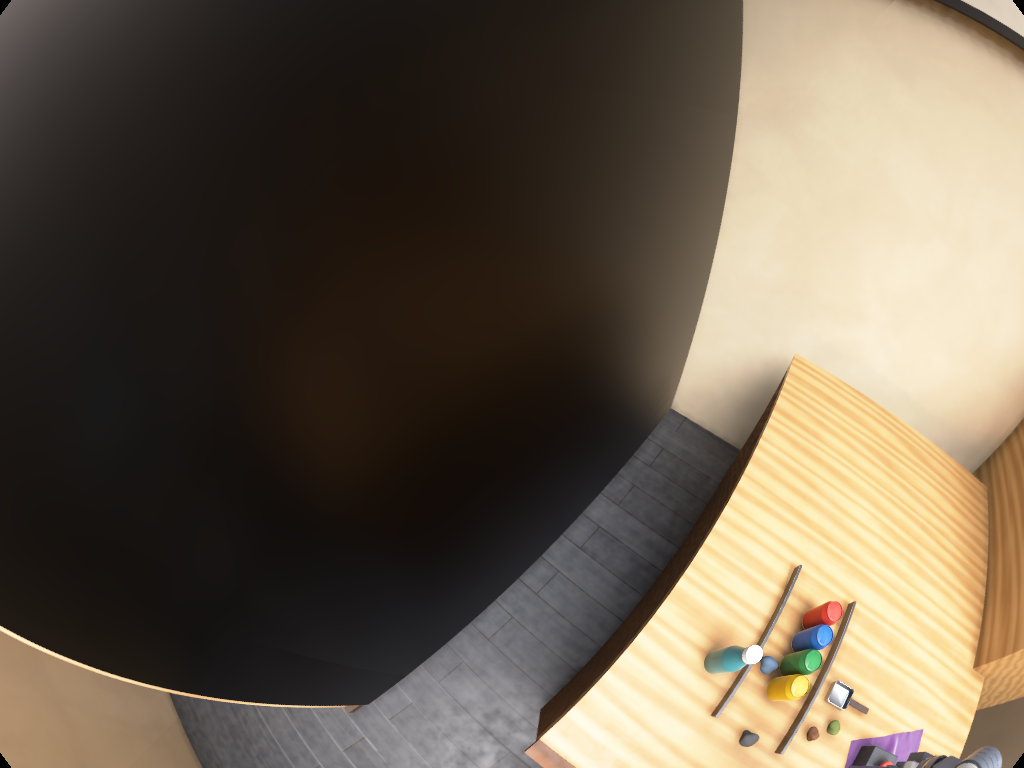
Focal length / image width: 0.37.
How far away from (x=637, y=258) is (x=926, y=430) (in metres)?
1.485

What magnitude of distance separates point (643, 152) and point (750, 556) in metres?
0.914

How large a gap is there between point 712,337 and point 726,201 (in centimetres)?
63.9

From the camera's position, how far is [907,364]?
872 mm

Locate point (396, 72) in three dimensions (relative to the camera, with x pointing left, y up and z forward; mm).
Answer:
(111, 298, 266)

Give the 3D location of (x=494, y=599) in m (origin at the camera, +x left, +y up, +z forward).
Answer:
(0.070, -0.860, 1.351)

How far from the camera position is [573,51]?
0.382m

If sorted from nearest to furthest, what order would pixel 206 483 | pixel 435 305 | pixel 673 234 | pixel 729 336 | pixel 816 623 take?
pixel 206 483 → pixel 435 305 → pixel 816 623 → pixel 673 234 → pixel 729 336

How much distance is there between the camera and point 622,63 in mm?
453

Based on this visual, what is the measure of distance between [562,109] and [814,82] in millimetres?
1066

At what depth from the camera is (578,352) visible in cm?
81.2

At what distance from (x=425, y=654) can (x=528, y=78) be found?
5.349 ft

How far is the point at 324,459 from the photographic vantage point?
0.443 metres

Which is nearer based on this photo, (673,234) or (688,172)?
(688,172)

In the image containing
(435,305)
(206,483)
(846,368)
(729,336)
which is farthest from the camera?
(729,336)

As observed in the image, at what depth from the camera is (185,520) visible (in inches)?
12.18

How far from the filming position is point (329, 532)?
1.665 feet

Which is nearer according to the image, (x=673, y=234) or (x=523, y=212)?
(x=523, y=212)

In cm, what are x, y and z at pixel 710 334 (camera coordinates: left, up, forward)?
(-91.4, 22.8, 157.8)

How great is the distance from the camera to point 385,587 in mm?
705

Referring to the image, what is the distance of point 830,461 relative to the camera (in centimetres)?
83.1

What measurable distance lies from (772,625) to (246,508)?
0.974 metres
